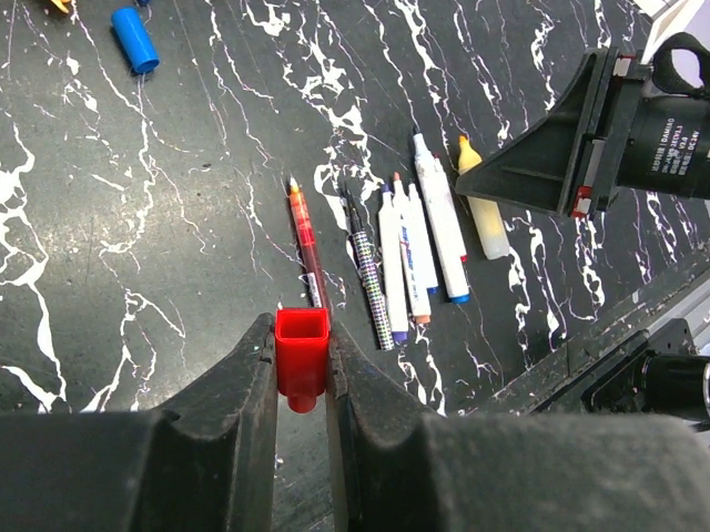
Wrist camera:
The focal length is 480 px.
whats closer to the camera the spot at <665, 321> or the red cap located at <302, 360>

The red cap located at <302, 360>, I think.

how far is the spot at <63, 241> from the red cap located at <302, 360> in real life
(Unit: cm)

roughly 18.2 centimeters

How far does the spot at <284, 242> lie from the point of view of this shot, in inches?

Looks like 12.1 inches.

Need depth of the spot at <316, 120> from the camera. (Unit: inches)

It's 13.0 inches away.

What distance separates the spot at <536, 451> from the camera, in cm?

Looks like 3.3 centimeters.

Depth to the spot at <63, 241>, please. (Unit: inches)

Around 9.3 inches.

